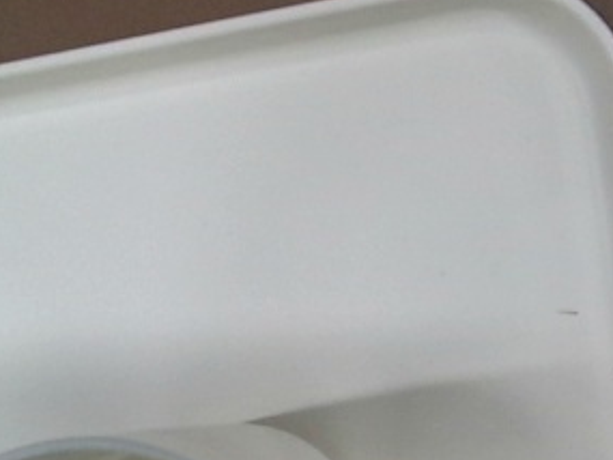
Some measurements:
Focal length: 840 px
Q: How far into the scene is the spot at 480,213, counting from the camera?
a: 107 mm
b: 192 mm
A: b
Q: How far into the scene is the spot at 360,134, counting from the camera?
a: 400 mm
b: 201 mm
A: b
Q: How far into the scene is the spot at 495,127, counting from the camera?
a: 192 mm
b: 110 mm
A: a
